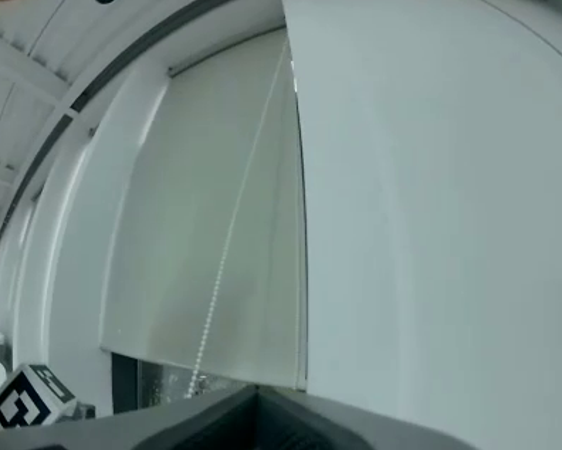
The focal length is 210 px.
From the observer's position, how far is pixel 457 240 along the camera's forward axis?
0.19m

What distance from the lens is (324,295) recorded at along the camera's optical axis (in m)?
0.20

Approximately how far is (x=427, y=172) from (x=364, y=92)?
6.47 inches

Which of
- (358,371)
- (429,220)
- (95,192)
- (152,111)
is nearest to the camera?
(358,371)

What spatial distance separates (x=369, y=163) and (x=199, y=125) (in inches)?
30.26

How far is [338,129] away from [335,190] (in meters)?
0.10

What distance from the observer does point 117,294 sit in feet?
1.94

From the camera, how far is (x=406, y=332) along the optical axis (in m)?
0.17

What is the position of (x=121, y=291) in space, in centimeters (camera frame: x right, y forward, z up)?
(-54.5, 59.0, -20.0)

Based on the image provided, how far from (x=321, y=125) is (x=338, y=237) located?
0.17 m

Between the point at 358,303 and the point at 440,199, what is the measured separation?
144 millimetres

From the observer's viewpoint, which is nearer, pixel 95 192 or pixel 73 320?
pixel 73 320

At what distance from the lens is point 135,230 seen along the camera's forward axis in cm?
68.2

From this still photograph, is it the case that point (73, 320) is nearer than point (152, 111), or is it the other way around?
point (73, 320)

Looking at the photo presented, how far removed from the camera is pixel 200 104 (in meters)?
0.89

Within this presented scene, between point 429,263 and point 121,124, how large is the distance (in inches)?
45.86

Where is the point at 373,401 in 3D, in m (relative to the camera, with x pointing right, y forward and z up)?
(0.092, 0.147, -0.155)

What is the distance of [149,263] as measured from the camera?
0.60 m

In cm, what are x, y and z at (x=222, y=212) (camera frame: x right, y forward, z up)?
(-16.3, 59.4, 3.9)

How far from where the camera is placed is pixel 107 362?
1.718 feet

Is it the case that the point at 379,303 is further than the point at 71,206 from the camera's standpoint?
No

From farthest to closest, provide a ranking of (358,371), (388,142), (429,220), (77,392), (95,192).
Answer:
(95,192) → (77,392) → (388,142) → (429,220) → (358,371)

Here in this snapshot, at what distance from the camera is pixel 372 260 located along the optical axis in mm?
206
